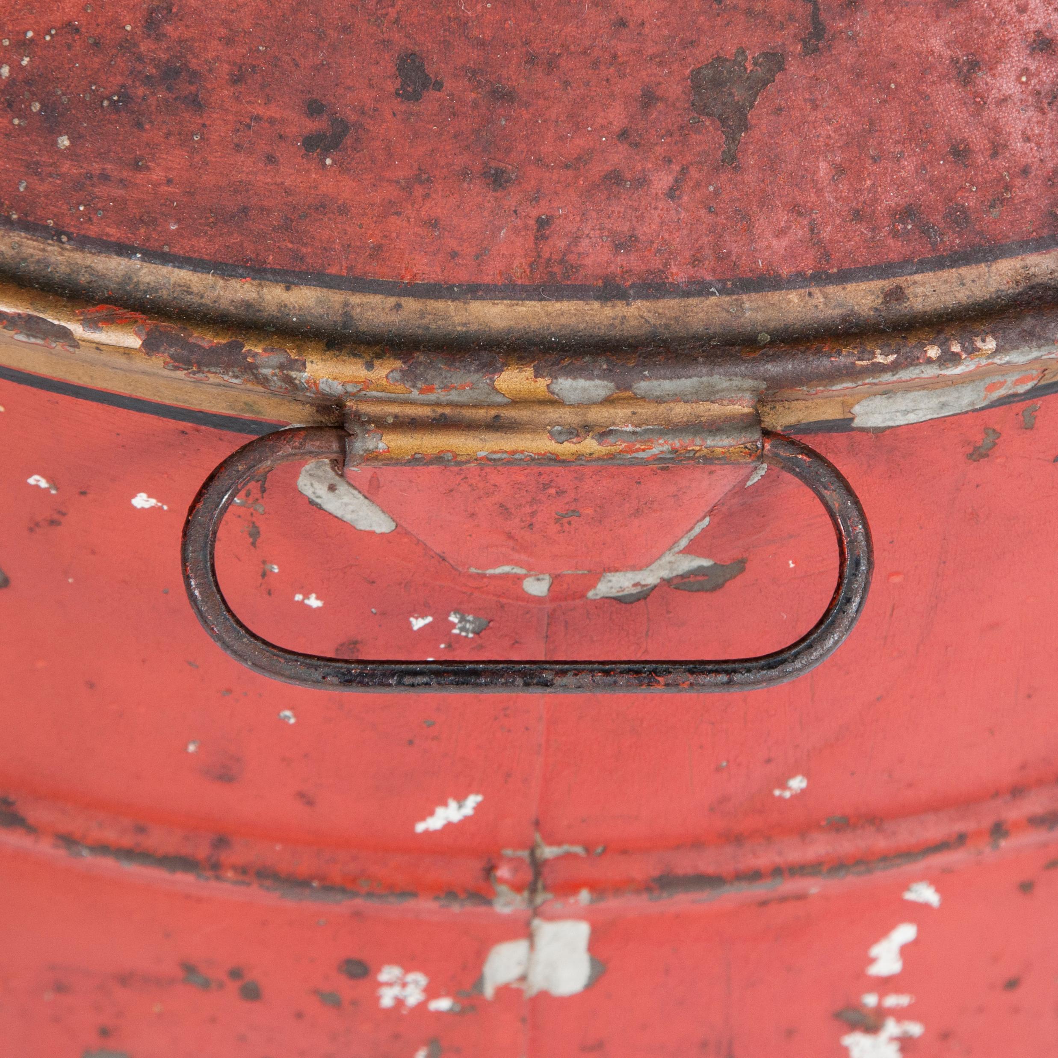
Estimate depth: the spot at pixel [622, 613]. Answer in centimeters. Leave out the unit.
19.7

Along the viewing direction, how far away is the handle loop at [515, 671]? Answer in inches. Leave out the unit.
6.6

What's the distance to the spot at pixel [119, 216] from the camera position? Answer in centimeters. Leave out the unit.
15.6

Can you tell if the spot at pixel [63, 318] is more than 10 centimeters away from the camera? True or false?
True

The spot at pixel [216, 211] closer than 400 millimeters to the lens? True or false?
True

